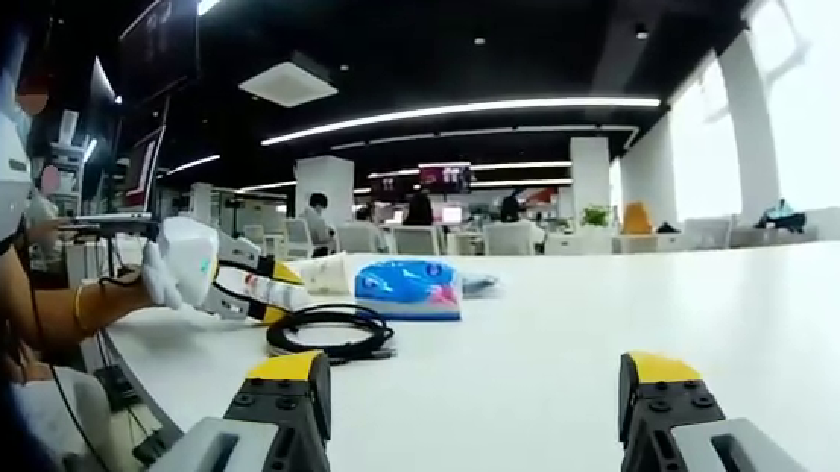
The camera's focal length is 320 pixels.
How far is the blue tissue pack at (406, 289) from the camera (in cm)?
41.4
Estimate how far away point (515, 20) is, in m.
2.659
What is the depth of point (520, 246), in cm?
300.8
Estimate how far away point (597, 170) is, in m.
4.978
